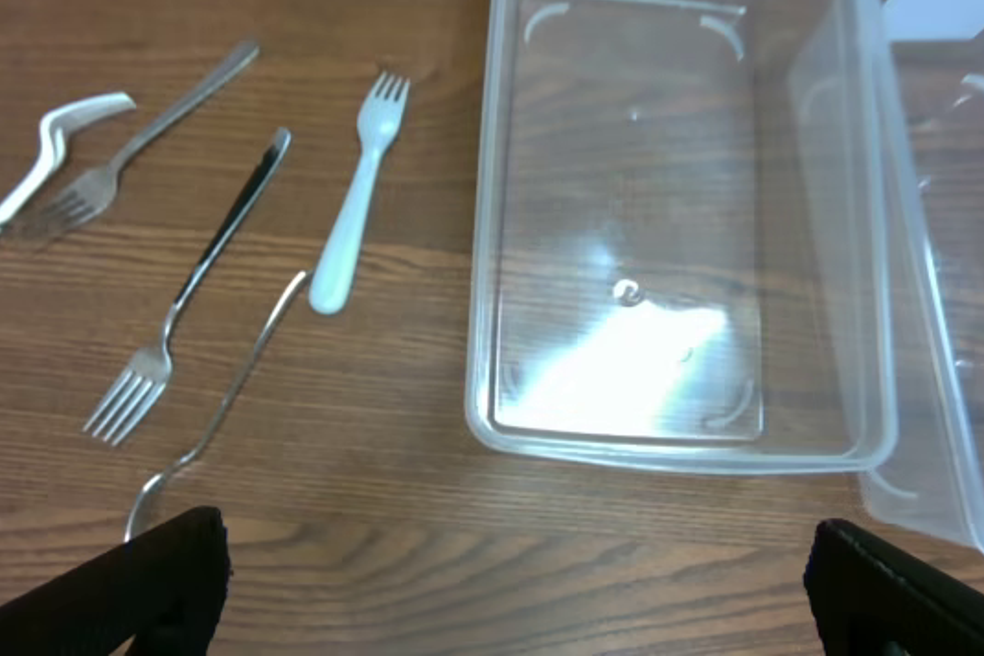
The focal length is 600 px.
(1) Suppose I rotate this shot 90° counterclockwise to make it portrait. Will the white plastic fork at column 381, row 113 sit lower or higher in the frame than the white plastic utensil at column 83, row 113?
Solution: higher
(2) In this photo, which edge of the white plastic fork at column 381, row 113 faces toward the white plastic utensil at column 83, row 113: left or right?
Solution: left
